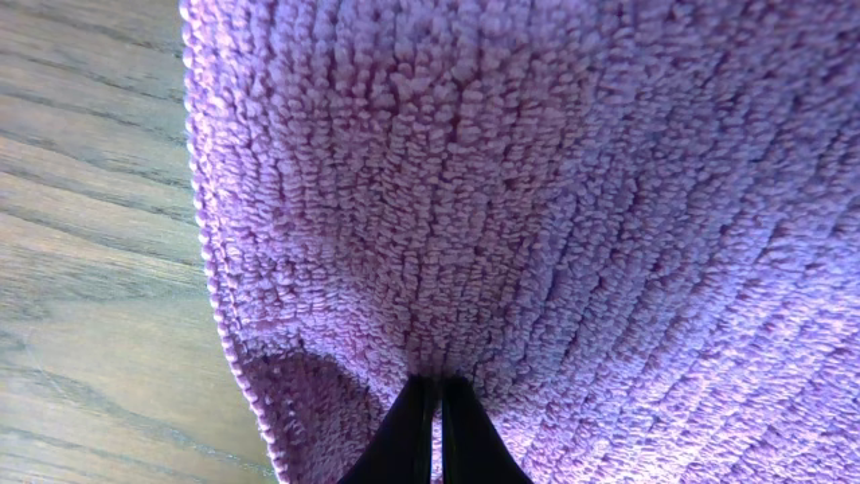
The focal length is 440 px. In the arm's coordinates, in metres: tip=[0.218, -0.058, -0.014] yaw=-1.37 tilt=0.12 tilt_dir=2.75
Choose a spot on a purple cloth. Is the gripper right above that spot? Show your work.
Purple cloth: at (527, 200)
Spot straight below the gripper: (429, 396)
Offset right in the image ≈ 0.015 m
Offset up in the image ≈ 0.049 m
Image right, in the arm's axes = (cos(yaw), sin(yaw)) = (cos(-1.37), sin(-1.37)) = (0.199, -0.980)
Image up, in the arm's axes = (-sin(yaw), cos(yaw)) = (0.980, 0.199)
Move = offset right · image right + offset up · image up = 0.015 · (0.199, -0.980) + 0.049 · (0.980, 0.199) = (0.051, -0.005) m
Goal = tip + move = (0.218, -0.058) + (0.051, -0.005) = (0.269, -0.063) m
Distance to move = √(0.051² + (-0.005)²) = 0.051 m
Lined up (within 0.02 m)? 0.051 ≥ 0.02, so no
